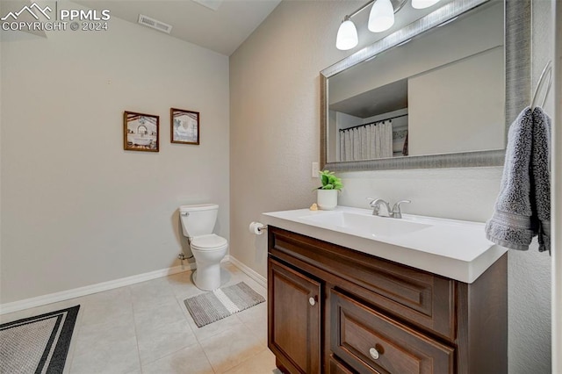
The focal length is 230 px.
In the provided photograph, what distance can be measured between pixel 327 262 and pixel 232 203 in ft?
6.62

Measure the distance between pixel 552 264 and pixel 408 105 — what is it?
0.92 m

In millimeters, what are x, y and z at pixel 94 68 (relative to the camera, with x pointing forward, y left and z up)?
(2031, 1678, 1070)

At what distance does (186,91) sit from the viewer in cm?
248

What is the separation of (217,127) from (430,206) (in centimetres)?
234

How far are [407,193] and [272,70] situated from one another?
1.55m

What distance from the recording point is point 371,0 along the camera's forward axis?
1.20 m

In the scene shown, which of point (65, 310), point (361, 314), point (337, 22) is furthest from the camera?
point (65, 310)

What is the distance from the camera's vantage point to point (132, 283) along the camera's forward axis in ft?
7.25

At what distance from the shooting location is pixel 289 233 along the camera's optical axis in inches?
40.9

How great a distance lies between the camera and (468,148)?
0.92m

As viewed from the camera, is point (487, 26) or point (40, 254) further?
point (40, 254)

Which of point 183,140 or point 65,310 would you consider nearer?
point 65,310

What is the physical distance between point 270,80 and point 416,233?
1.79m

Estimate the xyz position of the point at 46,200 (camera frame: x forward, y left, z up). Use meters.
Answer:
(1.87, 1.94, -0.11)

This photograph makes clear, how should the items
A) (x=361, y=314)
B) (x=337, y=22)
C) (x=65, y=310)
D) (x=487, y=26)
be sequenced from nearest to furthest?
1. (x=361, y=314)
2. (x=487, y=26)
3. (x=337, y=22)
4. (x=65, y=310)

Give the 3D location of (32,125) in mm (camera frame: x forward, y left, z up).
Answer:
(1813, 1991, 497)

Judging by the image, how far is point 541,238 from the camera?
0.53m

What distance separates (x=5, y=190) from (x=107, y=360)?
61.3 inches

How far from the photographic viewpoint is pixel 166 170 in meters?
2.38

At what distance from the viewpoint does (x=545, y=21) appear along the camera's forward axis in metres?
0.75

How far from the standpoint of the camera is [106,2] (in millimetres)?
1901
